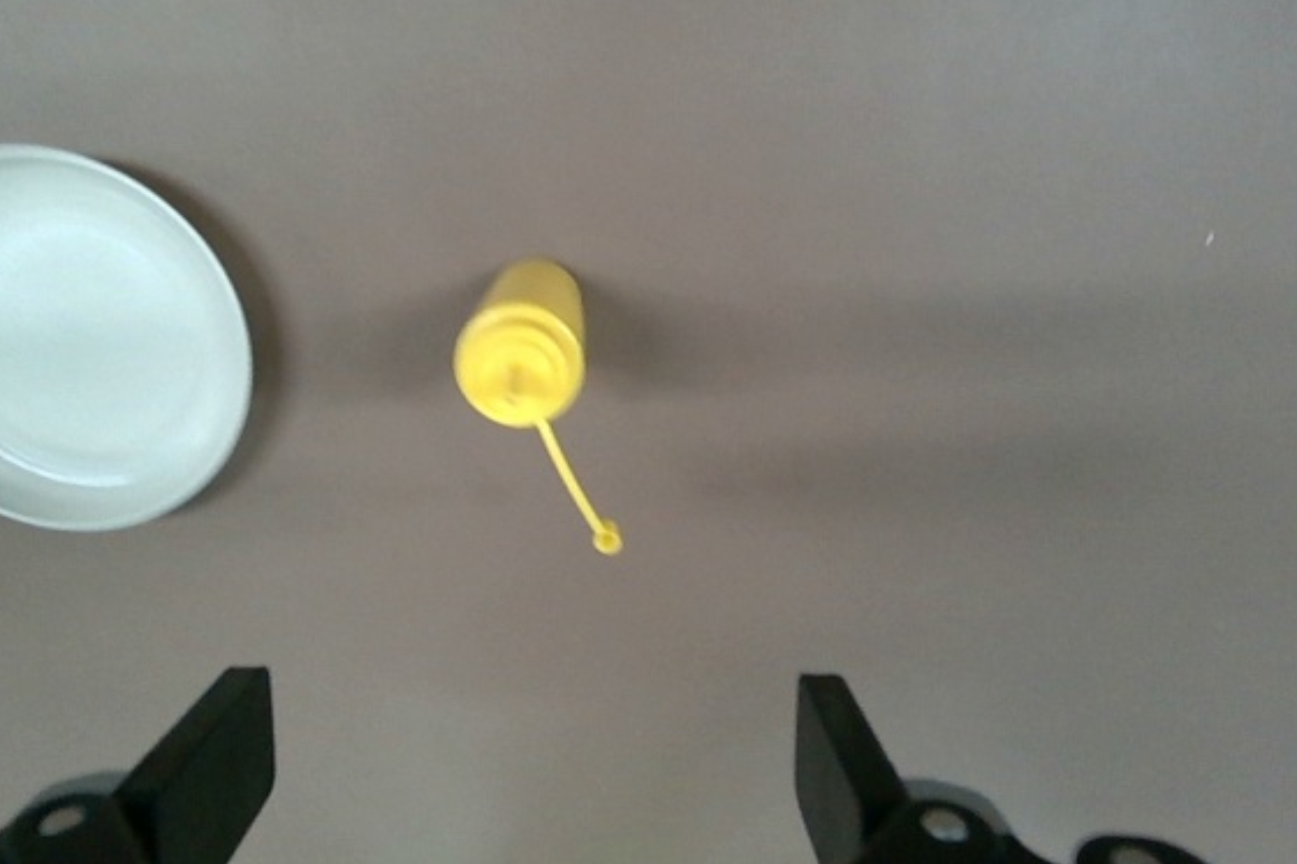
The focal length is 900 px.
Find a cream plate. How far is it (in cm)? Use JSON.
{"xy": [52, 346], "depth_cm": 46.7}
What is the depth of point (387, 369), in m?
0.48
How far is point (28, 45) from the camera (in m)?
0.43
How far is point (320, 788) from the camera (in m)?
0.55
